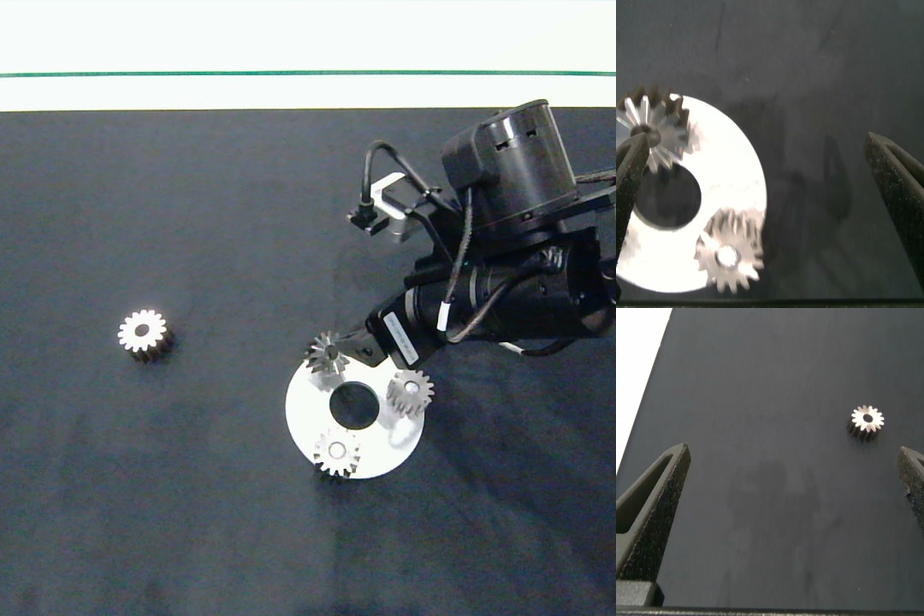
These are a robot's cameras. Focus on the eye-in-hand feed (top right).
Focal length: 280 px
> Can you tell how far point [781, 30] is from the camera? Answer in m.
0.186 meters
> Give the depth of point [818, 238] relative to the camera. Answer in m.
0.203 meters
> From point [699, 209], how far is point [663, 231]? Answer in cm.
3.0 centimeters
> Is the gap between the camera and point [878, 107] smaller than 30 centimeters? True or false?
true
